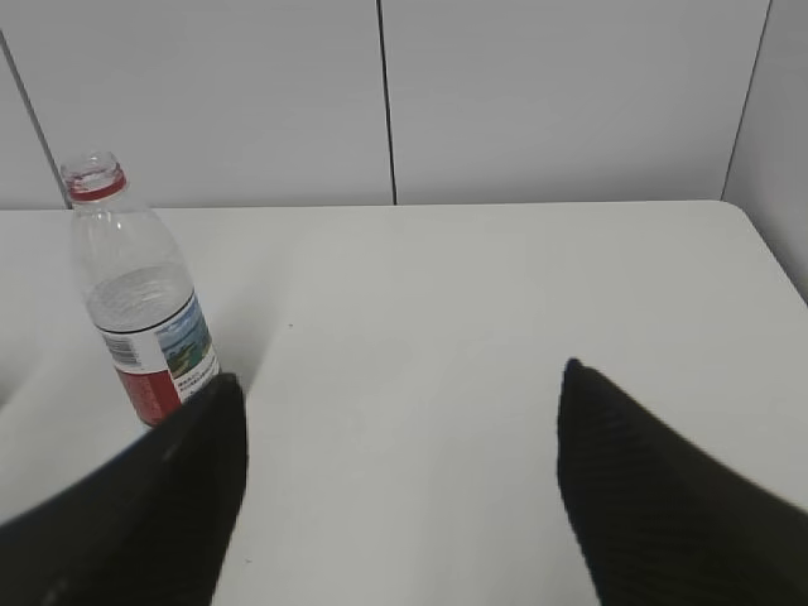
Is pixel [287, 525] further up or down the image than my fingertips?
In the image, pixel [287, 525] appears further down.
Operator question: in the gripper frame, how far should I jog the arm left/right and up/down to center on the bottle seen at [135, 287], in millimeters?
The in-plane displacement from the gripper axis to the bottle seen at [135, 287] amounts to 157 millimeters to the left and 88 millimeters down.
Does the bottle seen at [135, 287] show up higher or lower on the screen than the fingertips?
The bottle seen at [135, 287] is higher in the image.
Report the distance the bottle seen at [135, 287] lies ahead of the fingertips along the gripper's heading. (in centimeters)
The bottle seen at [135, 287] lies ahead of the gripper tips, along the gripper axis, by 24.8 centimeters.
